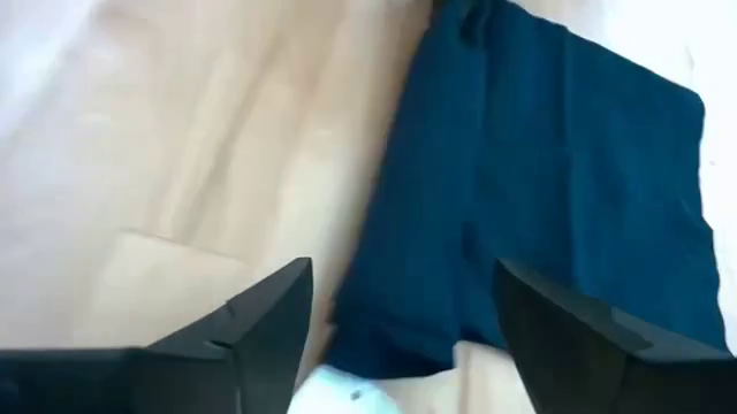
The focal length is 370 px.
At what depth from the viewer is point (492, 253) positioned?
0.173 metres

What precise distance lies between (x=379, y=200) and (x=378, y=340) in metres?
0.058

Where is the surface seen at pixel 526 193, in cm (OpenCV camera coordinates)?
(8.2, -0.8, 19.4)

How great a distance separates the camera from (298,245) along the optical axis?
147mm

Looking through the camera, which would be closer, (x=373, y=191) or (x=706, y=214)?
(x=373, y=191)

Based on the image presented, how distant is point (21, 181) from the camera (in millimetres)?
123

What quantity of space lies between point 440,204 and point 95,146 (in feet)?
0.457

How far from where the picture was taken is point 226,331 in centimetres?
6.2

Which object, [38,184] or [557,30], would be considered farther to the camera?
[557,30]

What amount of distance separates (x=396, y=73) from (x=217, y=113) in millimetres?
93

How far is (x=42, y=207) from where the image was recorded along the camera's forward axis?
0.402ft

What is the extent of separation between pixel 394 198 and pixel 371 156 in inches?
0.89

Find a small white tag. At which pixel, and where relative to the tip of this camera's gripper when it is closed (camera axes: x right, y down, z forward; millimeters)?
(347,395), offset (-19, 49, 25)

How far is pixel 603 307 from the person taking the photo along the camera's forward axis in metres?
0.076

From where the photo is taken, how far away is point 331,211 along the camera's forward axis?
157 mm

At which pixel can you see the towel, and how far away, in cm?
(541, 196), 19.6 cm

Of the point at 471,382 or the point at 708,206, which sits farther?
the point at 708,206

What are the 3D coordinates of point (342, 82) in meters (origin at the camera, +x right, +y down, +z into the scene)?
(-0.014, -0.061, 0.181)

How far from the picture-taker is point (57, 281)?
11.7cm
